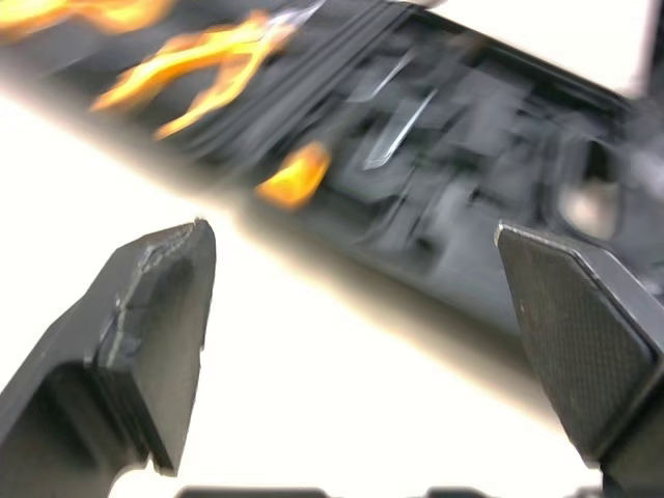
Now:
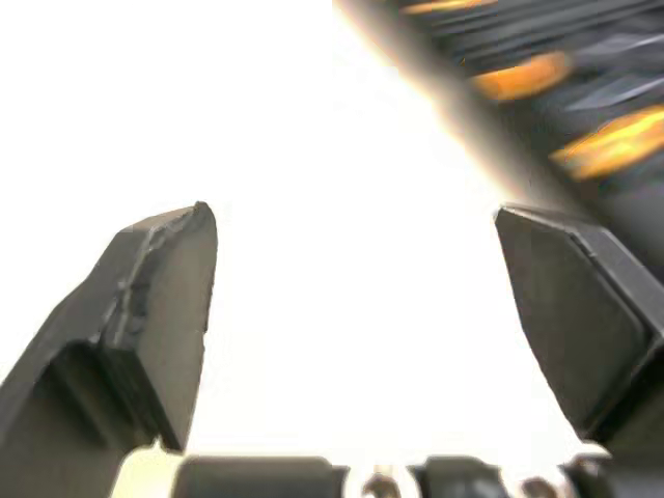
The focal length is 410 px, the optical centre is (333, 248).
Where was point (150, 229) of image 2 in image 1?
on the gripper
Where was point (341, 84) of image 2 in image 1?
[135, 184]
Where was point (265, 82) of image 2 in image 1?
[35, 212]
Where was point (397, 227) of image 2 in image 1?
[240, 355]
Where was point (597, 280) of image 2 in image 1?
on the gripper
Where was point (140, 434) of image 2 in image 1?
on the gripper
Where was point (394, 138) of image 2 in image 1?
hidden
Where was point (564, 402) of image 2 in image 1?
on the gripper
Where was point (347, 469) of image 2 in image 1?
on the gripper
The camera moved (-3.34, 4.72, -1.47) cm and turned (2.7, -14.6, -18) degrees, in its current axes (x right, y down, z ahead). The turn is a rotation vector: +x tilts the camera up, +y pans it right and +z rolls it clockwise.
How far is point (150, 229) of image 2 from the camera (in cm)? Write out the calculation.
Same point in image 1: it moves with the camera, so can't triangulate
Estimated depth ≈ 7.1 cm
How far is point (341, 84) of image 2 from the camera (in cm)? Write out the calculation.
Same point in image 1: (135, 184)
Lens distortion: small
Without the rotation = (135, 184) rotated by (-2.7, 14.6, 18) degrees = (275, 170)
Parallax in y = 170 − 84 = 86 px
Pixels from centre = 170 − 248 = -78 px
Depth = (focal length × move down − pixels from centre × move ahead) ÷ parallax = (410 × 4.72 − (-78) × (-1.47)) ÷ 86 = (1935.2 − 114.66) ÷ 86 = 1820.54 ÷ 86 = 21.2 cm
